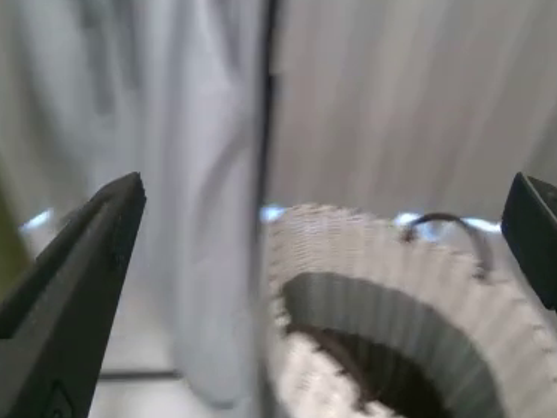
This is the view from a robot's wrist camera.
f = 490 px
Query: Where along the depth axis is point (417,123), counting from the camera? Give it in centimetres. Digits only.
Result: 128
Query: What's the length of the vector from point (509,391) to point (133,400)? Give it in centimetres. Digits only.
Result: 73
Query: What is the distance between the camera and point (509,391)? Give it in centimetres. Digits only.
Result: 74
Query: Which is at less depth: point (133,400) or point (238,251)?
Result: point (238,251)
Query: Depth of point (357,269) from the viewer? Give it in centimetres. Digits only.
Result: 92
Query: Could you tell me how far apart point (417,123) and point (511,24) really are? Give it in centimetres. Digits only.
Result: 32
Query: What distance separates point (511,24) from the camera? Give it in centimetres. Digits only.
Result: 112
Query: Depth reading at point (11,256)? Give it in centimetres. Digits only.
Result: 66
